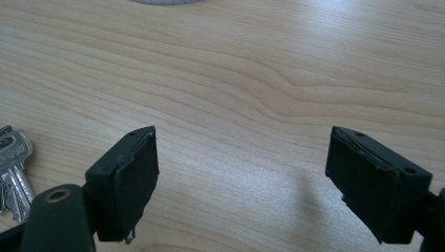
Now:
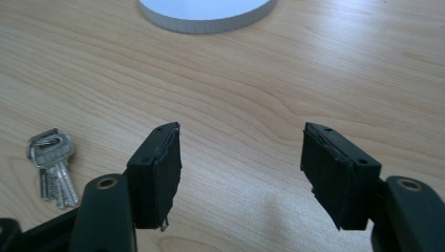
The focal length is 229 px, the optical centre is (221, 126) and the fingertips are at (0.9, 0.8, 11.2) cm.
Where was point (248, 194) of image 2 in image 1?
[246, 185]
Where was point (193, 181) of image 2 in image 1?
[179, 174]
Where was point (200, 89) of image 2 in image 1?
[182, 66]
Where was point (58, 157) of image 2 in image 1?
[11, 160]
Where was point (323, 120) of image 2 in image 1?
[329, 89]
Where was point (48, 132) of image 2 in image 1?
[1, 131]
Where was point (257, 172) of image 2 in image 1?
[255, 158]
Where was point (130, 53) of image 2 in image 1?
[98, 31]
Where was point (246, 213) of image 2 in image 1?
[245, 208]
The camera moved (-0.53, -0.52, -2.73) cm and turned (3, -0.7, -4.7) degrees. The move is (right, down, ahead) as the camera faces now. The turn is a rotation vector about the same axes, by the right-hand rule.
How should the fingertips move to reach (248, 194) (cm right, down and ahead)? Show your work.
Match in image 1: (246, 185)
Lens distortion: small
Corrected for the turn = (246, 185) rotated by (-3, 0.7, 4.7) degrees = (244, 200)
Parallax in y = 200 − 194 = 6 px, too small to triangulate
Depth by eye ≈ 14.4 cm
Right of the camera = (x − centre x) × depth ÷ focal length = (248 − 221) × 14.4 ÷ 229 = 1.7 cm
Down from the camera = (y − centre y) × depth ÷ focal length = (194 − 126) × 14.4 ÷ 229 = 4.3 cm
Offset = (right, down, depth) − fingertips = (1.7, 4.3, 14.4) − (0.9, 0.8, 11.2) = (0.8, 3.5, 3.2) cm
Between the fingers? no
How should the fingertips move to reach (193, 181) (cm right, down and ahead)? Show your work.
Match in image 1: (179, 174)
Lens distortion: small
Corrected for the turn = (179, 174) rotated by (-3, 0.7, 4.7) degrees = (177, 183)
Parallax in x = 177 − 193 = -16 px
Pixels from centre = 177 − 221 = -44 px
Depth = (focal length × move right − pixels from centre × move ahead) ÷ parallax = (229 × (-0.53) − (-44) × (-2.73)) ÷ (-16) = (-121.37 − 120.12) ÷ (-16) = -241.49 ÷ (-16) = 15.1 cm
Right of the camera = (x − centre x) × depth ÷ focal length = (193 − 221) × 15.1 ÷ 229 = -1.8 cm
Down from the camera = (y − centre y) × depth ÷ focal length = (181 − 126) × 15.1 ÷ 229 = 3.6 cm
Offset = (right, down, depth) − fingertips = (-1.8, 3.6, 15.1) − (0.9, 0.8, 11.2) = (-2.7, 2.8, 3.9) cm
Between the fingers? no
